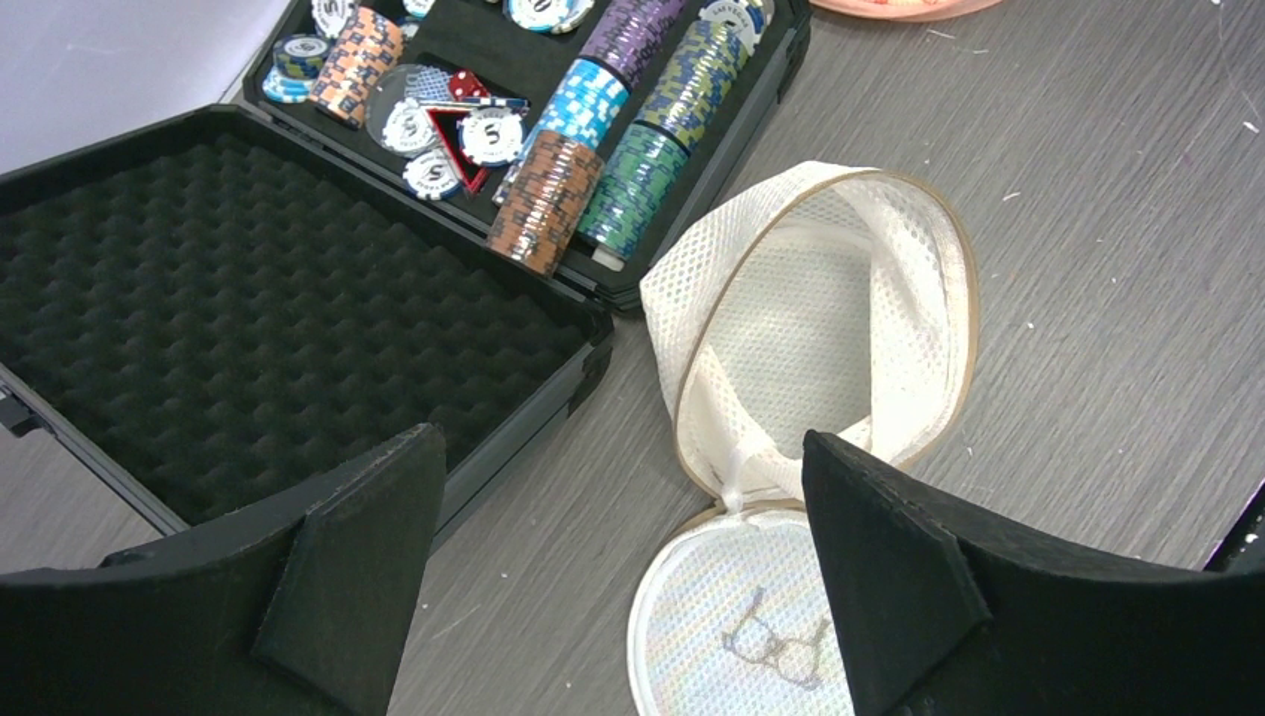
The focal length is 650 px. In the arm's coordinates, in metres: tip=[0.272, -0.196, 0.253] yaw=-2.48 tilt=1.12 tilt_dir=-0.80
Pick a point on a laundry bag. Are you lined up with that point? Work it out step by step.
Laundry bag: at (810, 294)
Going straight down, the gripper lands at: (717, 486)
Gap right in the picture ≈ 0.058 m
Gap up in the picture ≈ 0.111 m
Picture right, in the arm's axes = (cos(yaw), sin(yaw)) = (cos(-2.48), sin(-2.48)) = (-0.789, -0.614)
Picture up, in the arm's axes = (-sin(yaw), cos(yaw)) = (0.614, -0.789)
Move = gap right × picture right + gap up × picture up = 0.058 × (-0.789, -0.614) + 0.111 × (0.614, -0.789) = (0.022, -0.123) m
Goal = tip + move = (0.272, -0.196) + (0.022, -0.123) = (0.294, -0.319) m
Distance to move = √(0.022² + (-0.123)²) = 0.125 m
Lined up (within 0.02 m)? 0.125 ≥ 0.02, so no
